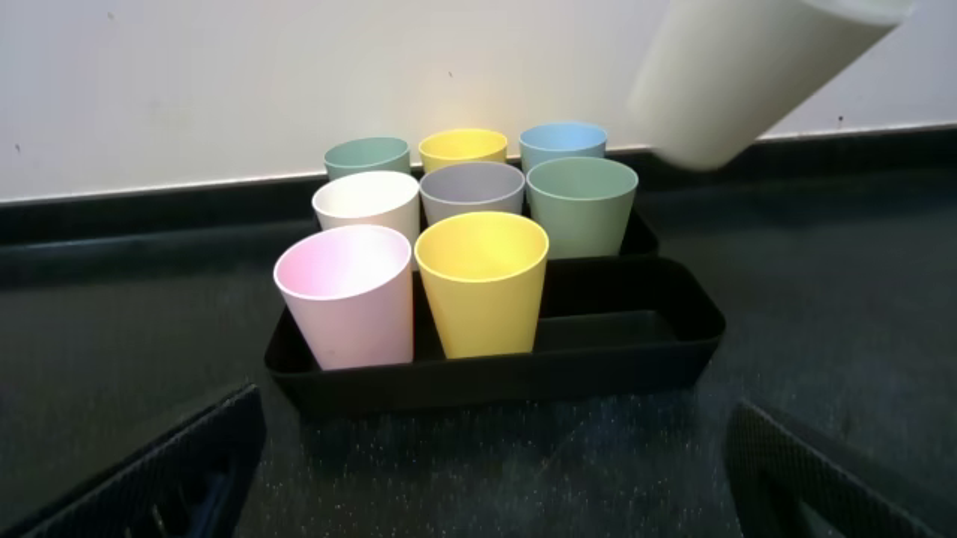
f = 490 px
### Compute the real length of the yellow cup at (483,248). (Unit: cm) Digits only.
8.7

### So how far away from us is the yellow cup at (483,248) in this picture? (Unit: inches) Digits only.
11.9

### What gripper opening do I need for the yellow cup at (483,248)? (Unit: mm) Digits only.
62

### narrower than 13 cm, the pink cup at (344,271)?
yes

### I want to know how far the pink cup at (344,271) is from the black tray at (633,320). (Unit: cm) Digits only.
19.7

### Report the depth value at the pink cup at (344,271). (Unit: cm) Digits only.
30.1

